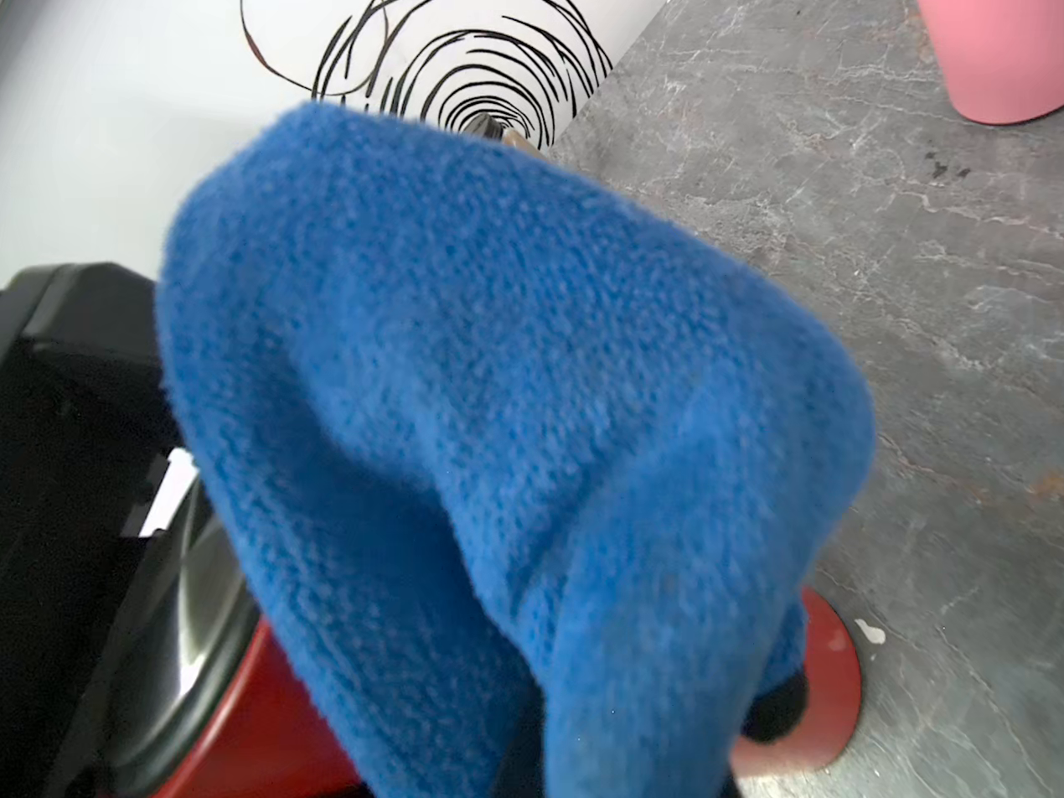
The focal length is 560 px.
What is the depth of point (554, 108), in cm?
61.9
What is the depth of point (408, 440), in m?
0.069
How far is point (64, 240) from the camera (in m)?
0.509
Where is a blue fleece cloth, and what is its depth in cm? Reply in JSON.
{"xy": [529, 435], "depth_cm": 6.4}
